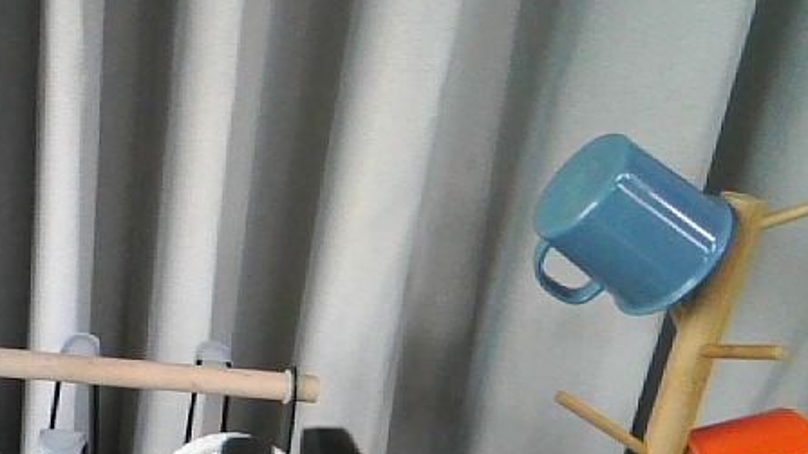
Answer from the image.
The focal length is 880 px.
In photo terms, if a rope tied to the blue mug is pulled leftwards, does the blue mug move away from the centre or toward the centre?

toward the centre

In a left-to-right scan of the image, is the blue mug met before or after the midpoint?

after

